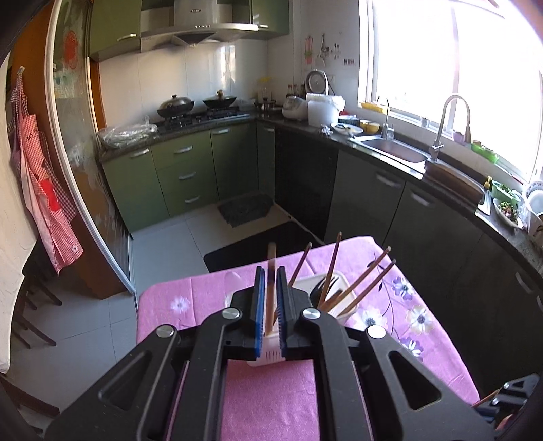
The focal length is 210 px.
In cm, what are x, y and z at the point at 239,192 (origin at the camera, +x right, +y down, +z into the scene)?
(-28.1, -28.2, 194.4)

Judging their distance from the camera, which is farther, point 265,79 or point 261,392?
point 265,79

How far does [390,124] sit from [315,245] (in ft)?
3.324

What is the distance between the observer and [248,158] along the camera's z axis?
1768 mm

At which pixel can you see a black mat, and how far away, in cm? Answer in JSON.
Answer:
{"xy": [244, 248], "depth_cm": 150.9}

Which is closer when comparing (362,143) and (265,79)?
(362,143)

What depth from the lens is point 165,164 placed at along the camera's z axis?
1.406m

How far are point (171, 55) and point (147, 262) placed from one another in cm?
184.0

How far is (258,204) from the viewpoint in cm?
190.8

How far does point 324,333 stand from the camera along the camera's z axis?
0.067 metres

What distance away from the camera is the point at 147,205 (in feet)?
4.924

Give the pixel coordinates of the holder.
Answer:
(339, 315)

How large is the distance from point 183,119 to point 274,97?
99.9 cm

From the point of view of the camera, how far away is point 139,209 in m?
1.479

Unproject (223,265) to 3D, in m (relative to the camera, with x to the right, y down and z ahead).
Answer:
(-0.315, 0.292, 1.385)

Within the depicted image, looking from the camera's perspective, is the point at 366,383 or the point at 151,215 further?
the point at 151,215

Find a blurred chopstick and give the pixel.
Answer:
[270, 288]

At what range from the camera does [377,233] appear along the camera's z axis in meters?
0.965

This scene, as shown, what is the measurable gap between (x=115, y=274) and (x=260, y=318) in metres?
1.352

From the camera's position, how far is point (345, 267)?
17.74 inches

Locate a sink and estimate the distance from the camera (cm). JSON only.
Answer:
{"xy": [394, 149], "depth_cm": 106.3}
